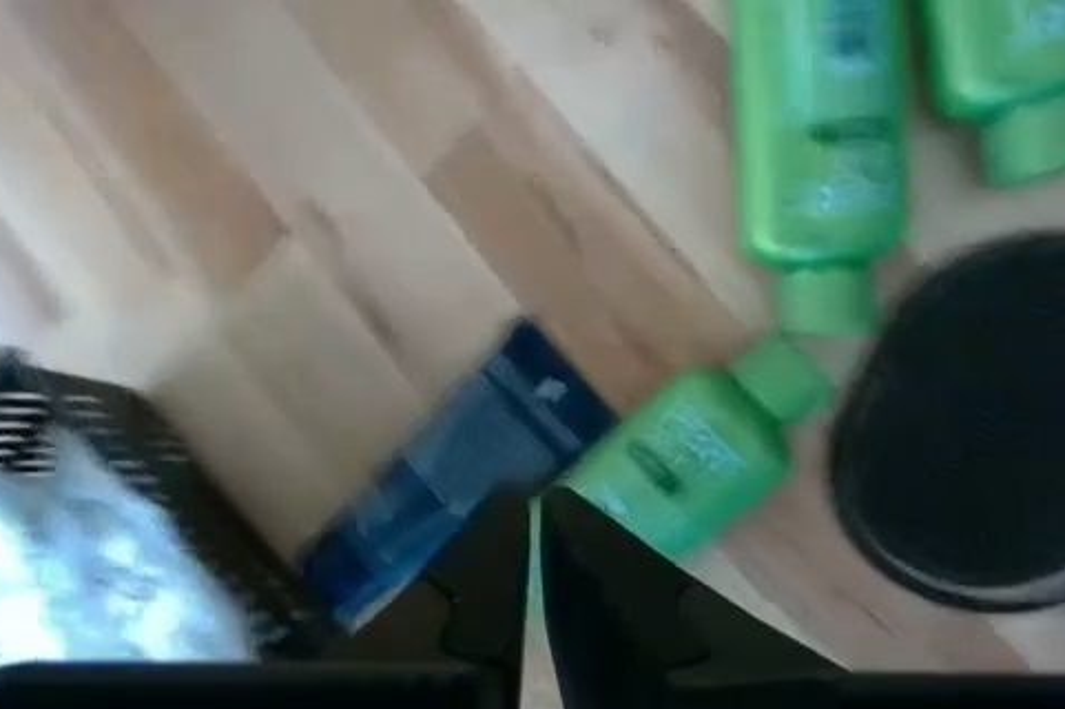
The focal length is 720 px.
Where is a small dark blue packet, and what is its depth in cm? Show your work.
Location: (523, 417)
Edge pixels: (319, 596), (573, 368)
Size in the image = sqrt((573 - 319)^2 + (596 - 368)^2) = 341 px
Actual size: about 10.5 cm
Depth = focal length * actual size / size in the image = 720 * 10.5 / 341 = 22.2 cm
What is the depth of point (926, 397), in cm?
18.6
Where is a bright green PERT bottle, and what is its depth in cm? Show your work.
Location: (687, 466)
Edge pixels: (663, 392), (754, 503)
Size in the image = sqrt((754 - 663)^2 + (503 - 392)^2) = 144 px
Actual size: about 3.8 cm
Depth = focal length * actual size / size in the image = 720 * 3.8 / 144 = 19.0 cm
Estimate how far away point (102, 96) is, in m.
0.261
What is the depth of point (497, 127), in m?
0.218
